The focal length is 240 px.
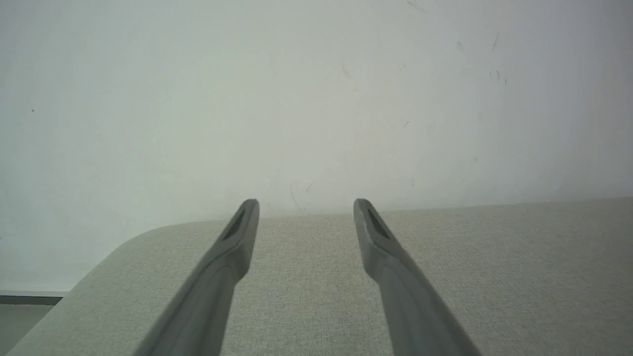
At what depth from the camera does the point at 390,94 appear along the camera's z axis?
45.3cm

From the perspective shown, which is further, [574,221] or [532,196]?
[532,196]

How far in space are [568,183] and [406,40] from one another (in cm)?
51.4

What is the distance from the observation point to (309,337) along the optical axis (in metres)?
0.207

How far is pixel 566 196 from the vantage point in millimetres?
546

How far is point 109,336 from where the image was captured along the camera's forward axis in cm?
23.2

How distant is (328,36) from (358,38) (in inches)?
2.04

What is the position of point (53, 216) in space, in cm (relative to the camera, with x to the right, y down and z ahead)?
(-66.3, 11.6, 58.2)

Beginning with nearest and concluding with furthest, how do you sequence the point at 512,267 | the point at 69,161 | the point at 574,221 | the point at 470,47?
the point at 512,267 < the point at 574,221 < the point at 470,47 < the point at 69,161

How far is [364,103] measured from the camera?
460mm

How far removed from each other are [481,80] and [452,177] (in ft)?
0.673

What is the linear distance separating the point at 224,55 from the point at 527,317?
1.722ft

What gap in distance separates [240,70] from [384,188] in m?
0.379

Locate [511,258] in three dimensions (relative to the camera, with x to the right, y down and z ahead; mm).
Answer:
(213, 95, 255)

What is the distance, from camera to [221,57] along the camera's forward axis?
1.396 feet

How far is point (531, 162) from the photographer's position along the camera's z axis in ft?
1.684

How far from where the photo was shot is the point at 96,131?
0.484m

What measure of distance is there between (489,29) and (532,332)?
450 millimetres

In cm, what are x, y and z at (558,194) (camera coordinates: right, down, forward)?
(57.3, 5.4, 54.5)

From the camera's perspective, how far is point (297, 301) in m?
0.243

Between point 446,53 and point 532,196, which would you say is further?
point 532,196

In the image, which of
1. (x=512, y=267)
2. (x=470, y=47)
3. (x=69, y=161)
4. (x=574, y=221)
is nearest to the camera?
(x=512, y=267)
